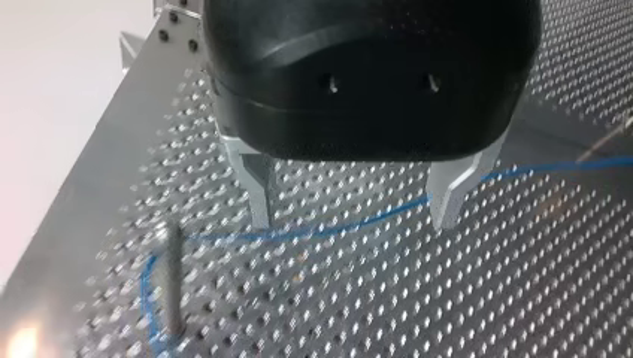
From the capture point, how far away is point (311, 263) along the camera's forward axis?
37.1cm

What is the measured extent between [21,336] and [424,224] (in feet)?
1.062

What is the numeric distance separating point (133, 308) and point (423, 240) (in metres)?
0.246

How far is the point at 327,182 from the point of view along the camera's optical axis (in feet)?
1.371

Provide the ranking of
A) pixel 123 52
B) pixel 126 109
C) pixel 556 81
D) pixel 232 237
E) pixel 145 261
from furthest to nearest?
pixel 556 81 → pixel 123 52 → pixel 126 109 → pixel 232 237 → pixel 145 261

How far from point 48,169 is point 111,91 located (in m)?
0.097

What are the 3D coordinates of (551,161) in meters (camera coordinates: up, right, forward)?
(0.036, 0.262, 0.519)

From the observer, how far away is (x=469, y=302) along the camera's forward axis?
1.291 feet

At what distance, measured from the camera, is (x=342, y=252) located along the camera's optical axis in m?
0.385

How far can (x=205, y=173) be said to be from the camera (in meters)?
0.386

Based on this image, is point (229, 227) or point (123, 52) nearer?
point (229, 227)

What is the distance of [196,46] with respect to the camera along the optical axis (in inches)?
17.97

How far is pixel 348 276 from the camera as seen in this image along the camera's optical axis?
0.374 metres

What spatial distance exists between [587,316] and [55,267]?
447mm

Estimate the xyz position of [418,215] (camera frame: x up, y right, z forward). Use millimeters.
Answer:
(-21, 91, 427)

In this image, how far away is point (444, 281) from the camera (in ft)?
1.306

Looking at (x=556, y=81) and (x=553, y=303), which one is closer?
(x=553, y=303)

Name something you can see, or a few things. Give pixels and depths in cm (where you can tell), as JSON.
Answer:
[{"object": "blue cable", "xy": [329, 230]}, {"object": "post", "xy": [175, 275], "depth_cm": 22.5}]
